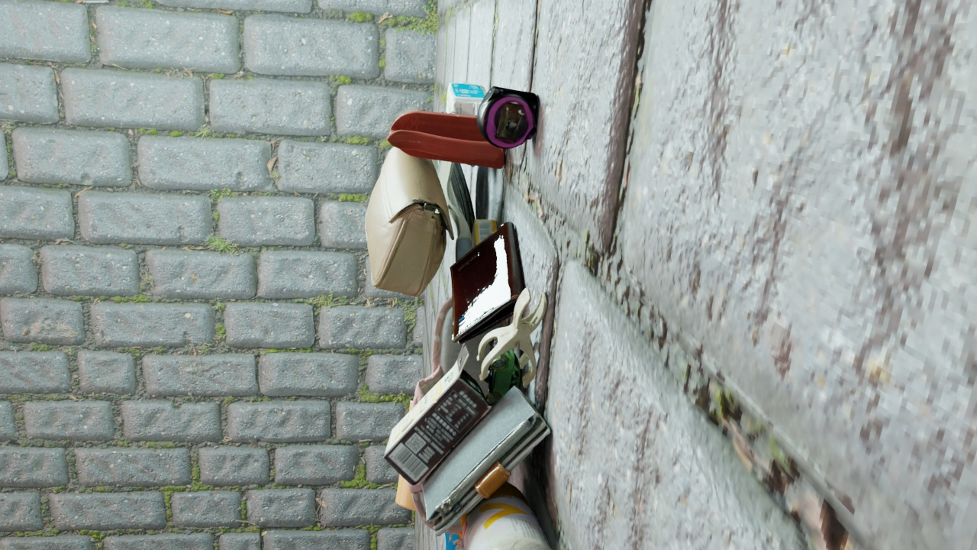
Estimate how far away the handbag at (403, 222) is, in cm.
90.6
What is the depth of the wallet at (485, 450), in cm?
62.3
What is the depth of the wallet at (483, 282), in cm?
76.3
